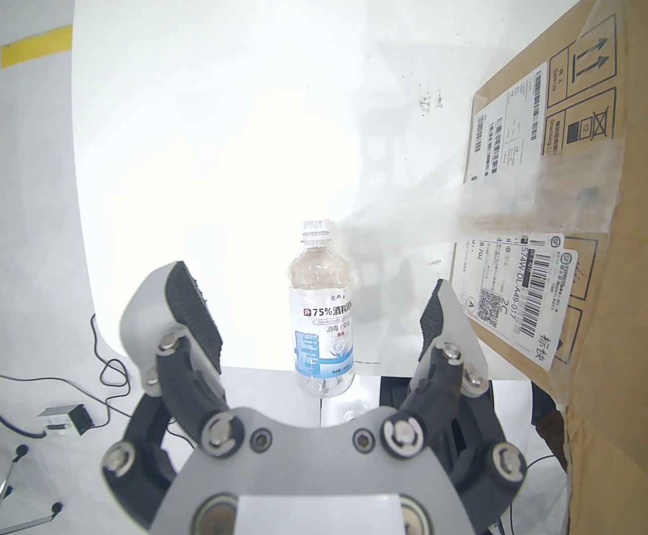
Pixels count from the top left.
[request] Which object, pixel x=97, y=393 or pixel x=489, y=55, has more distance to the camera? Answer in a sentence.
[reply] Pixel x=97, y=393 is the farther one.
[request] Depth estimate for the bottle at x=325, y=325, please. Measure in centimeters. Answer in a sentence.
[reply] It's about 21.6 cm away.
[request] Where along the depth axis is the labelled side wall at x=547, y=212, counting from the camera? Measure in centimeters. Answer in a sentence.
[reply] I'd estimate 14.5 cm.
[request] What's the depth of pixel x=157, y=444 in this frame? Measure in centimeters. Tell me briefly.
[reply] Roughly 7.2 cm from the viewpoint.
